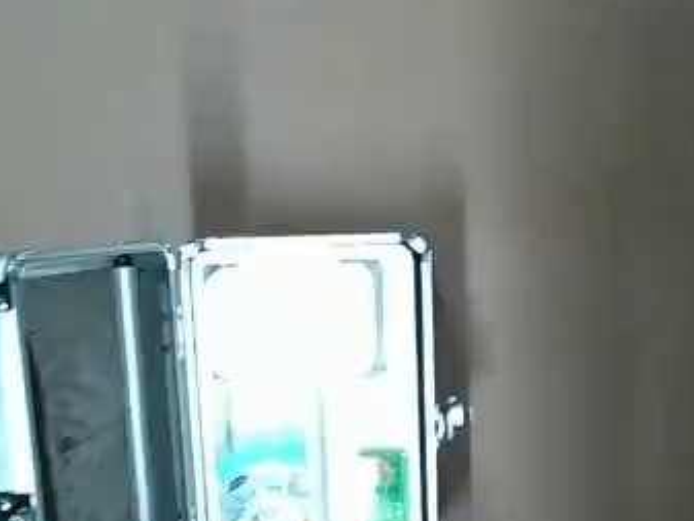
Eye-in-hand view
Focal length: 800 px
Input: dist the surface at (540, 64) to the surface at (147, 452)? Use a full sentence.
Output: A string stretched from the surface at (540, 64) to the surface at (147, 452) would measure 402 mm.
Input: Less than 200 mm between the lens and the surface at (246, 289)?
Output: no
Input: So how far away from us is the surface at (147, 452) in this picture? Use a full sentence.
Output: The surface at (147, 452) lies at roughly 520 mm from the camera.
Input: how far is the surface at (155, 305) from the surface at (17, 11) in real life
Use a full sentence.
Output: Between the surface at (17, 11) and the surface at (155, 305), the distance is 283 mm.
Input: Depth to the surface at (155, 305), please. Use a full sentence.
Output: Looking through the camera, the surface at (155, 305) is about 522 mm away.
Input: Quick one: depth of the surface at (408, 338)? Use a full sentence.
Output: Measured from the camera, the surface at (408, 338) is 523 mm away.
